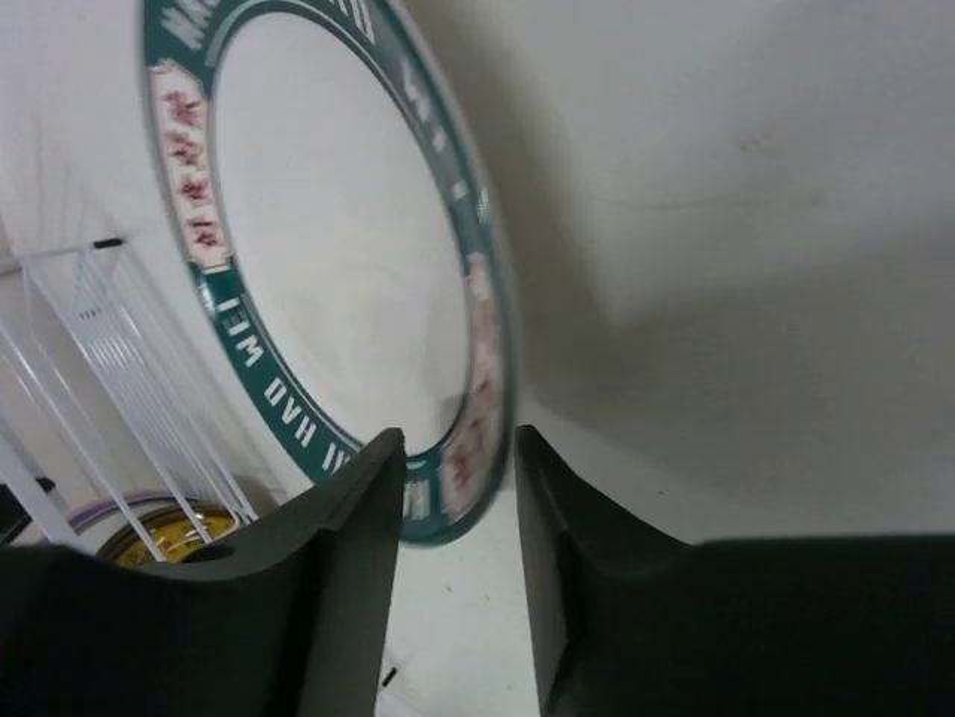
For alignment with the green-rimmed plate seen at (343, 254), would you move the gripper left or right?
left
Would you say the yellow plate seen at (164, 532) is less than 20 inches from the gripper's fingertips? (Y/N)
Y
